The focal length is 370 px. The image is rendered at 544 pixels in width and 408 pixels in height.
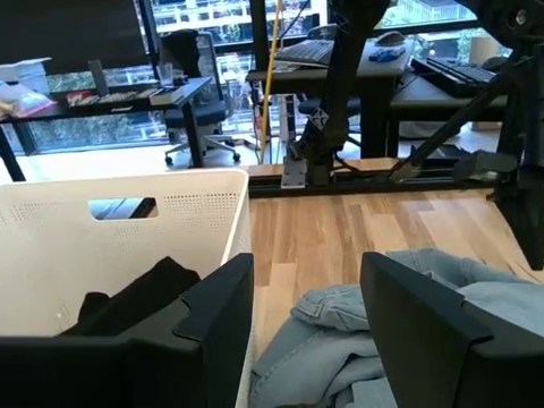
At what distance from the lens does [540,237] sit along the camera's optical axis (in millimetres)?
342

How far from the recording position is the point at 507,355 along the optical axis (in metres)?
0.05

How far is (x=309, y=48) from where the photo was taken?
120.8cm

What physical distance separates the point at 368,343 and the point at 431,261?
0.17m

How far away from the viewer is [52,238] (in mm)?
423

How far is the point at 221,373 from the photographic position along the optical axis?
7.0 centimetres

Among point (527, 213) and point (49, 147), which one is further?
point (49, 147)

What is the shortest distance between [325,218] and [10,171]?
263.4 centimetres

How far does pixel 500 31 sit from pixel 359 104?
65.1cm

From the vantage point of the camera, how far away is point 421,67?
47.16 inches

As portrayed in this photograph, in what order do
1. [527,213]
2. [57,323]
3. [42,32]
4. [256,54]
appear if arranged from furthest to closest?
1. [42,32]
2. [256,54]
3. [57,323]
4. [527,213]

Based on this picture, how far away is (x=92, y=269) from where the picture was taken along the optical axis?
43.9 centimetres

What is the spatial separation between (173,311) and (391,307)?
0.05 metres

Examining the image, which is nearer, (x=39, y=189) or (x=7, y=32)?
(x=39, y=189)

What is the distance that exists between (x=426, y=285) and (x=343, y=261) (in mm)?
512

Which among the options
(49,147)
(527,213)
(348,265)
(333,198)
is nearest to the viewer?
(527,213)

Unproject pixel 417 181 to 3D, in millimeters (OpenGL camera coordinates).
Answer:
(297, 45, -751)

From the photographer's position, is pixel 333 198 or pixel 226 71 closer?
pixel 333 198

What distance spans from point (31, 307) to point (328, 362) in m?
0.35

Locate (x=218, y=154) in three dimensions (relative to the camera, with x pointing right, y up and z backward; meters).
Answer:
(-0.435, 0.398, -2.968)

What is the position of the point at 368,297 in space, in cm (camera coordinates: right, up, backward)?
(2.6, -2.5, -9.9)

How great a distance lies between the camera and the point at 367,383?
0.34 metres

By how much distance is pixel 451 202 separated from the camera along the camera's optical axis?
0.70 meters
